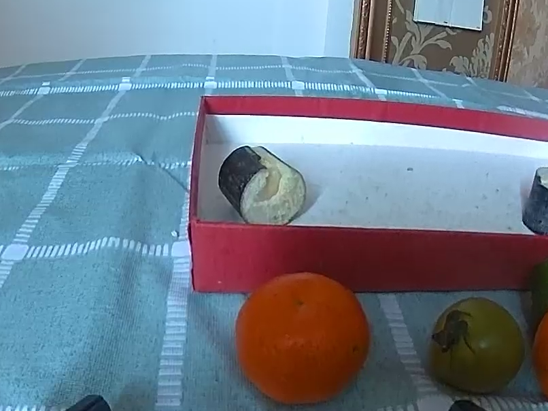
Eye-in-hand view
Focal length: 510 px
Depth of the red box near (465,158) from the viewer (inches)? About 14.2 inches.
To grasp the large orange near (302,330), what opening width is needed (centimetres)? It's about 4.2 centimetres across.
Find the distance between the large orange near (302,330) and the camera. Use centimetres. Looks like 15.0 centimetres.
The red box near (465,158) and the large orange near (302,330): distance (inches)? Looks like 10.7 inches.
